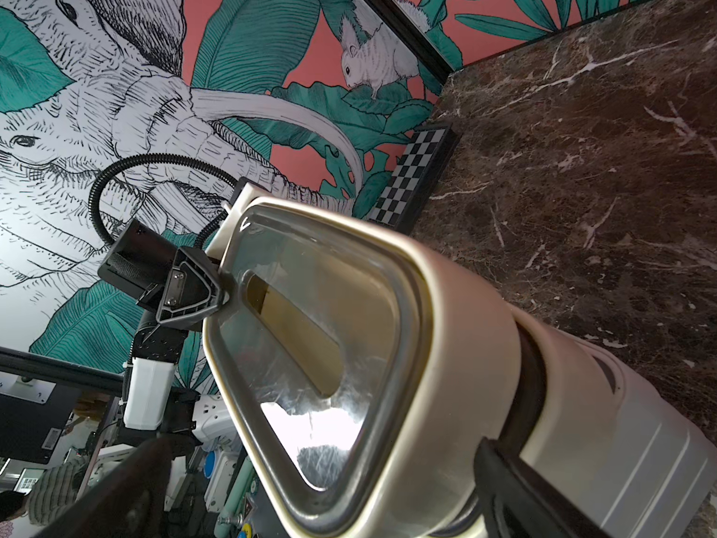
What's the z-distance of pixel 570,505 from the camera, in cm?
7.4cm
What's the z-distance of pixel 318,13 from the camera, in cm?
70.7cm
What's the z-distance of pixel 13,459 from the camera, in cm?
54.7cm
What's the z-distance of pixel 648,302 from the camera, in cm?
38.9cm
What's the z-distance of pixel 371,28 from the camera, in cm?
77.5cm
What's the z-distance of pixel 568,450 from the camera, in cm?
14.3cm
